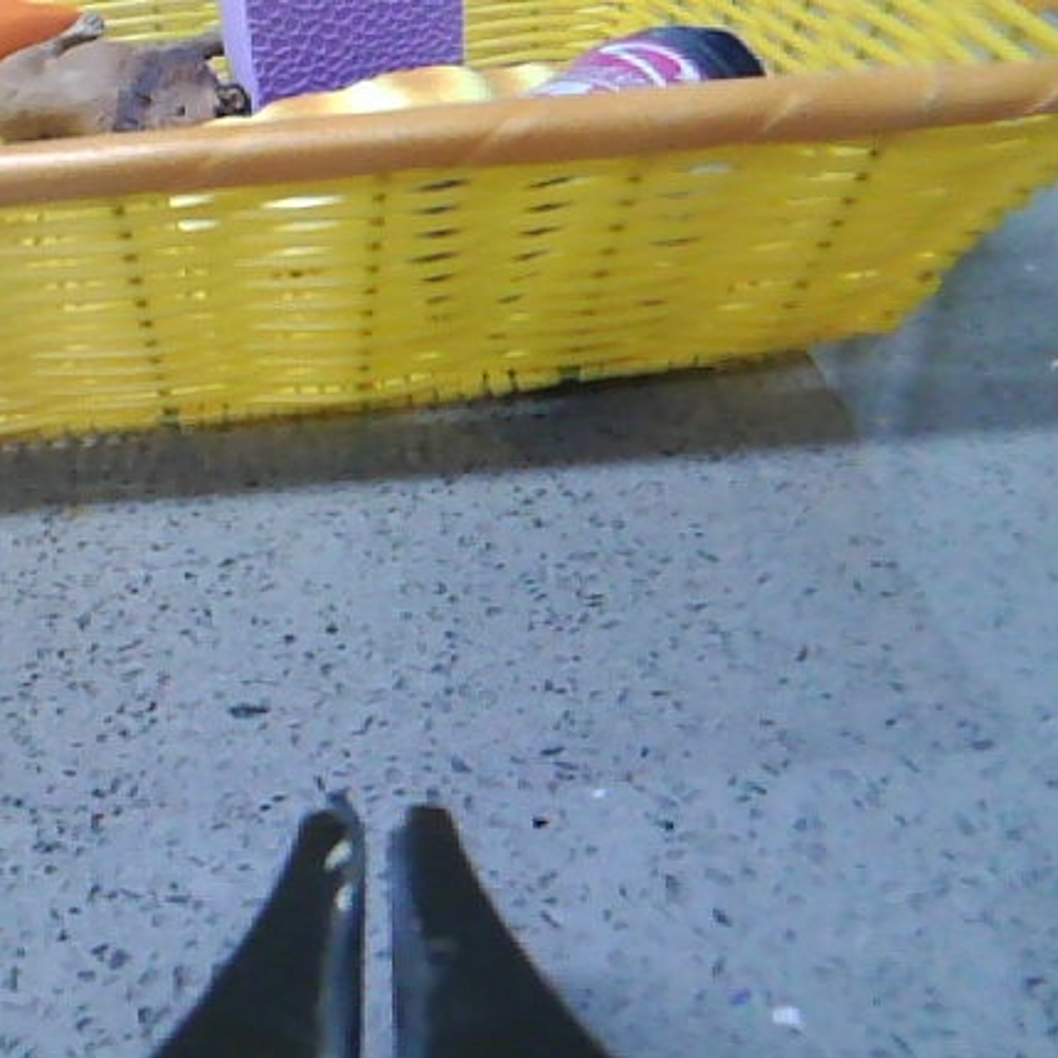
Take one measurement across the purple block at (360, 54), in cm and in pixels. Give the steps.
True size ~ 6.6 cm
Opposite edges: (228, 54), (462, 54)
Size in the image = 462 - 228 = 234 px
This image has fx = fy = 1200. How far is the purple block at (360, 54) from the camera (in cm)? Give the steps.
Depth = focal length * true size / size in the image = 1200 * 6.6 / 234 = 33.8 cm
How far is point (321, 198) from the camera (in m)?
0.190
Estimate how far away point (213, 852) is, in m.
0.168
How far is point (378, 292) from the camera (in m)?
0.213
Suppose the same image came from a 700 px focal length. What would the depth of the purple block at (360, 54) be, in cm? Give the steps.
Depth = focal length * true size / size in the image = 700 * 6.6 / 234 = 19.7 cm
